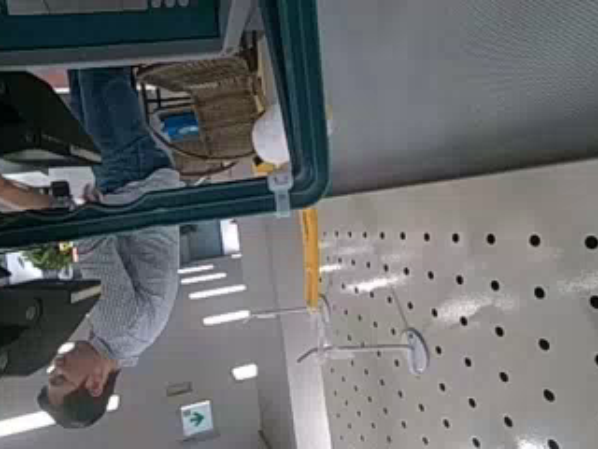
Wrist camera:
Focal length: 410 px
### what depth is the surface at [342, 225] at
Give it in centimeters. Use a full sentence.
Along the camera's viewing axis, the surface at [342, 225] is 42.5 cm out.

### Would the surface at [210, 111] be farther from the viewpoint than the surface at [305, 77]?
Yes

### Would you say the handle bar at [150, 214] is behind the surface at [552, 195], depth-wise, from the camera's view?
No

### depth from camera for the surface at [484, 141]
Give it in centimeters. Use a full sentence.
The distance from the camera to the surface at [484, 141] is 28.8 cm.

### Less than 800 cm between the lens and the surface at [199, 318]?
Yes

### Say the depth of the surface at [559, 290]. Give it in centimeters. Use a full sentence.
As far as I can tell, the surface at [559, 290] is 21.9 cm from the camera.

